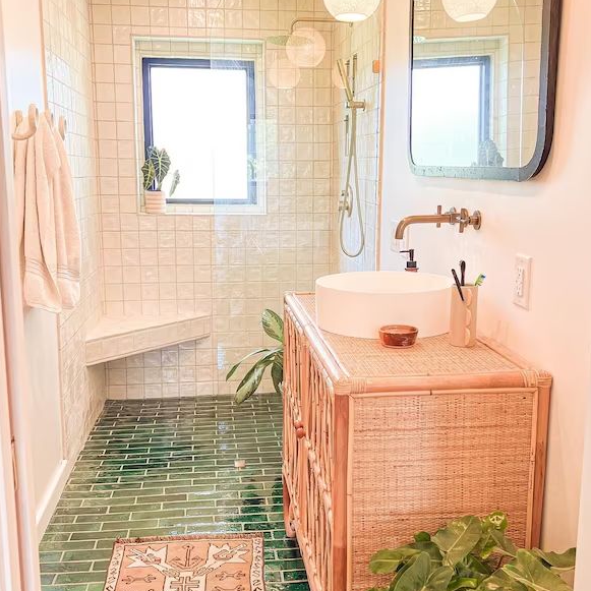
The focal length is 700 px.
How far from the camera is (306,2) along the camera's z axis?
3703mm

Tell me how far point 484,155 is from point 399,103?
3.25 ft

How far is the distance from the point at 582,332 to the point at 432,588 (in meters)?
0.60

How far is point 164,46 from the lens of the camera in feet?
13.6

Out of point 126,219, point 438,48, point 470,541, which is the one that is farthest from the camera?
point 126,219

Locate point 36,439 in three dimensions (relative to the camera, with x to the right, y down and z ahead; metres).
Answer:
(-1.01, 0.56, 2.74)

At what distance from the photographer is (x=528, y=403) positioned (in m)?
1.58

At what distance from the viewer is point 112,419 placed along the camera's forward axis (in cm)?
402

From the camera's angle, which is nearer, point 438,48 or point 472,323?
point 472,323

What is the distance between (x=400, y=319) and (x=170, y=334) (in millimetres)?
2451

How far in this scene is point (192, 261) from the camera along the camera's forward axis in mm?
4294

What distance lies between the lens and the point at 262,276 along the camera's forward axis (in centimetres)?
391

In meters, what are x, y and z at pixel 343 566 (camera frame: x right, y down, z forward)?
(0.11, 0.62, 1.60)

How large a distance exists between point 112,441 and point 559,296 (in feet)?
9.04

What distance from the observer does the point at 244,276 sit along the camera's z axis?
12.8 feet

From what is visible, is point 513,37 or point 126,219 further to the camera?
point 126,219

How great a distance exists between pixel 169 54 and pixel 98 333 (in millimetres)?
1711

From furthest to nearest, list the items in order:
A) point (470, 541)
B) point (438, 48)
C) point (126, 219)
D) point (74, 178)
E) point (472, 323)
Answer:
point (126, 219) → point (74, 178) → point (438, 48) → point (472, 323) → point (470, 541)

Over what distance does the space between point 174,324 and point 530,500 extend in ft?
9.21

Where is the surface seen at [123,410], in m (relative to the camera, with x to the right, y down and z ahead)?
(-1.02, 0.68, 4.17)

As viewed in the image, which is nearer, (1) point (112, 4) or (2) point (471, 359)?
(2) point (471, 359)

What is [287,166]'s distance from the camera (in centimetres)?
380

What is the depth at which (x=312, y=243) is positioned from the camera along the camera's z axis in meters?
3.90
